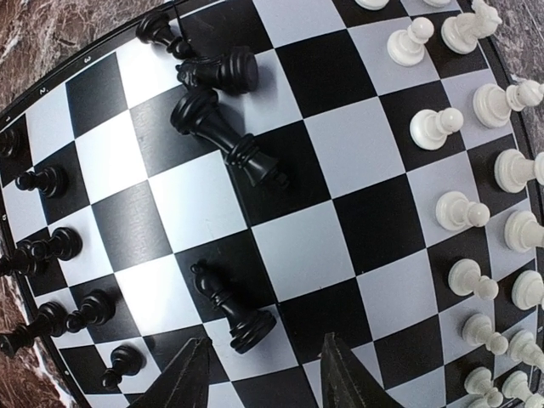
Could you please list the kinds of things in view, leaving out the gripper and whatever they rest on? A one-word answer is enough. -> Chessmen
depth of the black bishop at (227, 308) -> About 10.3 cm from the camera.
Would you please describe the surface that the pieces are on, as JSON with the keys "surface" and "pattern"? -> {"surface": "chessboard", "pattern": "black and white squares"}
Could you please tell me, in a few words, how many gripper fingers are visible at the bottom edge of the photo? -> Two gripper fingers
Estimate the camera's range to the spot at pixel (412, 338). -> Close to 10.7 cm.
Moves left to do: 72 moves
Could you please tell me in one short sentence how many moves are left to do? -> There are 72 moves left to do.
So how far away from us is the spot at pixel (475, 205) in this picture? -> Looks like 8.2 cm.
